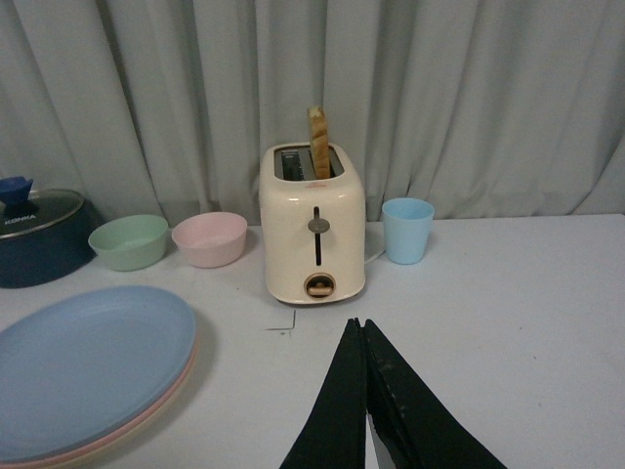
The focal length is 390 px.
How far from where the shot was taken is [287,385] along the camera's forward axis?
1.308 feet

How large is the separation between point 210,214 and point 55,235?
0.747ft

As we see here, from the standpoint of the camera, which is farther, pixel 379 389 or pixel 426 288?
pixel 426 288

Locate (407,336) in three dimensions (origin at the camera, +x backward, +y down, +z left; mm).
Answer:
(-461, 116, -113)

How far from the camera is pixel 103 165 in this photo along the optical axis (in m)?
0.620

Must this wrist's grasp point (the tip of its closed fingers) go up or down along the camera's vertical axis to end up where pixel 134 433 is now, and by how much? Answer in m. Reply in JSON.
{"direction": "down", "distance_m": 0.152}

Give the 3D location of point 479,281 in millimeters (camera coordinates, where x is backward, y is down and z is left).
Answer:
(-553, 61, -237)

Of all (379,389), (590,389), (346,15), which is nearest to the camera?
(379,389)

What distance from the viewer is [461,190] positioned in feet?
2.195

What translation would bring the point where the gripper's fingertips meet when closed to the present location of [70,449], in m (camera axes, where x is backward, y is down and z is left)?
(-0.207, 0.145, 0.201)

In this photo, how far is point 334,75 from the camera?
0.553 m

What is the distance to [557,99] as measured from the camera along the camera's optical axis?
23.16 inches

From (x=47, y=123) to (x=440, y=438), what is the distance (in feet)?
2.321

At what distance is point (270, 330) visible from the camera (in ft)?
1.553

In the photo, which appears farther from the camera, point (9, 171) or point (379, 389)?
point (9, 171)

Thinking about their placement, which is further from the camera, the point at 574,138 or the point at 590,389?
the point at 574,138

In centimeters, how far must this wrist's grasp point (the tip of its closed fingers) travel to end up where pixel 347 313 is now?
40.6

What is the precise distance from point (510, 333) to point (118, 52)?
645 millimetres

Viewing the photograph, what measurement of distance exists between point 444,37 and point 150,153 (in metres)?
0.471

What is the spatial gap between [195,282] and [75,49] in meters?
0.358

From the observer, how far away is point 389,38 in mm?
551

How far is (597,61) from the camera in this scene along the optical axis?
0.562m

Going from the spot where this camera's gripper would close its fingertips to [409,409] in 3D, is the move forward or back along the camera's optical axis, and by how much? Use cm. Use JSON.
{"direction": "back", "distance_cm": 3.1}

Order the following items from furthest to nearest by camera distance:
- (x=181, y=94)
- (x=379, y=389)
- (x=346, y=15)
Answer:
(x=181, y=94), (x=346, y=15), (x=379, y=389)

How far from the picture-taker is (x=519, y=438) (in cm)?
34.9

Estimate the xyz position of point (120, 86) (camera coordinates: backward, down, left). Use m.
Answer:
(-0.563, -0.223, 0.281)

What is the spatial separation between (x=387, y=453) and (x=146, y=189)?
2.160ft
